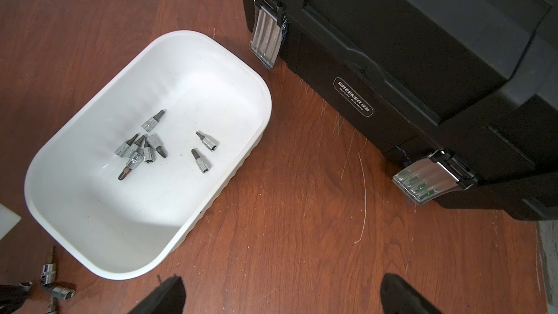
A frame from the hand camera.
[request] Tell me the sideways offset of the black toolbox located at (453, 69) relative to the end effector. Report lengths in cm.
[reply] Probably 12.2 cm right.
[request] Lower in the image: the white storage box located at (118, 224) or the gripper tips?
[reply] In the image, the gripper tips appear lower than the white storage box located at (118, 224).
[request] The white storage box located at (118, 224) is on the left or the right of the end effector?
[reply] Left, judging by the image.
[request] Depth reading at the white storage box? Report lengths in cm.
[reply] 25.4 cm or so.
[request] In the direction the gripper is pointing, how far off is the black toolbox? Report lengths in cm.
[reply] About 10.6 cm, forward only.
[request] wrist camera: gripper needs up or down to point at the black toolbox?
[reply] Should be up.
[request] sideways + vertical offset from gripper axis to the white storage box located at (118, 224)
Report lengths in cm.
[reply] Shift 20.2 cm left and 8.0 cm down.
